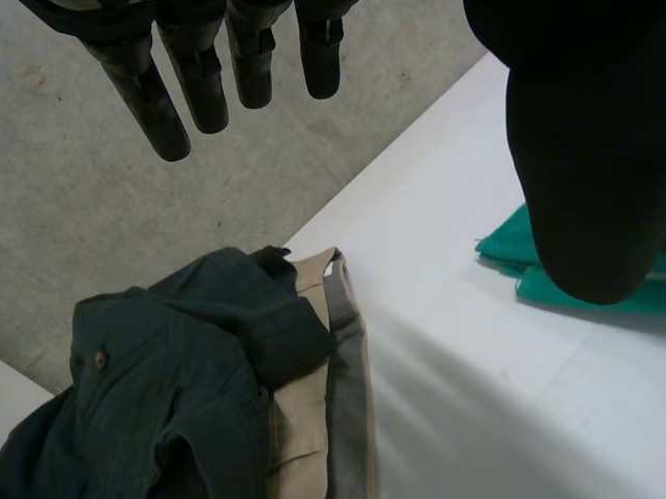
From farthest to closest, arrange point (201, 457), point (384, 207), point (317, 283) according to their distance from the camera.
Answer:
point (384, 207) → point (317, 283) → point (201, 457)

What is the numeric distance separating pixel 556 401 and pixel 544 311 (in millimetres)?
64

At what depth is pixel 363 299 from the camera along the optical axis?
396mm

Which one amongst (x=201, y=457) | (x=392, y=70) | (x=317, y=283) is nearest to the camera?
(x=201, y=457)

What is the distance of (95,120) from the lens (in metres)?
0.588

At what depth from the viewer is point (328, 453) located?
25.7 centimetres

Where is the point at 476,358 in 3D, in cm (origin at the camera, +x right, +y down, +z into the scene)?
(9.1, 6.9, 26.0)

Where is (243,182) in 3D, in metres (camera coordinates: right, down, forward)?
(-0.148, -0.110, 0.678)

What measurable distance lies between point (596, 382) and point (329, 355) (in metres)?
0.170

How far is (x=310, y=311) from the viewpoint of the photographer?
0.313 m

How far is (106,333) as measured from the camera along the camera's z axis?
0.334 meters

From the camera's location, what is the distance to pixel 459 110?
0.641 metres

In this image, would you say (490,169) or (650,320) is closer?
(650,320)

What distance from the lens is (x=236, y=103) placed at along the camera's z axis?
25.60 inches

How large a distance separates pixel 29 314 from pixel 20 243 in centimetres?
10.6

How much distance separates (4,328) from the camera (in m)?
0.593

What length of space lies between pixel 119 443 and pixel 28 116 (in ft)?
1.649

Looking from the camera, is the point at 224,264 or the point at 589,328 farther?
the point at 224,264

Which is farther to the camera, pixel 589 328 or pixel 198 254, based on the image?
pixel 198 254

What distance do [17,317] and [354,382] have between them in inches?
21.99

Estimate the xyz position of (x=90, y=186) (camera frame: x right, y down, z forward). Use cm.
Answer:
(-35.4, -9.2, 60.0)

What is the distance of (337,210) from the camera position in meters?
0.665

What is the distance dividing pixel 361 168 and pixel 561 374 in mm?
577
